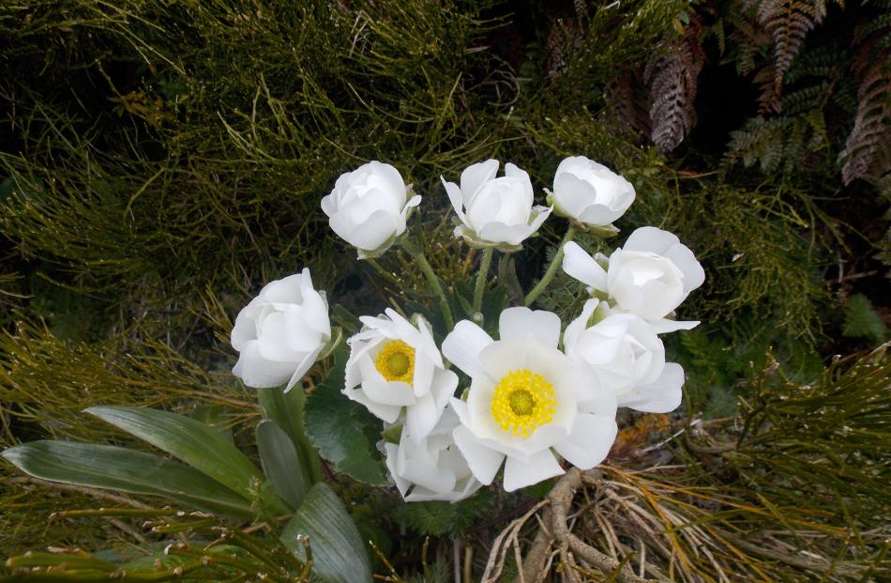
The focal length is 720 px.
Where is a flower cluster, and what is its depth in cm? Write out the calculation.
Location: (509, 366)
Opposite edges: (235, 347), (693, 321)
Span in pixels = √((693 − 235)² + (347 − 321)²) = 459 px
True span ≈ 14.4 cm
Distance from the camera = focal length × true span / span in pixels = 720 × 14.4 / 459 = 22.6 cm
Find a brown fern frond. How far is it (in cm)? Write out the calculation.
Location: (674, 88)
Opposite edges: (662, 151), (692, 20)
Span in pixels = √((692 − 662)² + (151 − 20)²) = 134 px
True span ≈ 8.0 cm
Distance from the camera = focal length × true span / span in pixels = 720 × 8.0 / 134 = 43.0 cm
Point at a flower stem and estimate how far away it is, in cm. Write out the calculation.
Location: (430, 281)
Opposite edges: (407, 238), (454, 327)
Span in pixels = √((454 − 407)² + (327 − 238)²) = 101 px
True span ≈ 3.5 cm
Distance from the camera = focal length × true span / span in pixels = 720 × 3.5 / 101 = 25.0 cm
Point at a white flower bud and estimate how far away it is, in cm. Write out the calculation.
Location: (280, 332)
Opposite edges: (249, 386), (309, 269)
Span in pixels = √((309 − 249)² + (386 − 269)²) = 131 px
True span ≈ 4.2 cm
Distance from the camera = focal length × true span / span in pixels = 720 × 4.2 / 131 = 23.1 cm
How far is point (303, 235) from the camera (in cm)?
48.6
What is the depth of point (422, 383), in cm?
21.3
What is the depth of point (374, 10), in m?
0.413
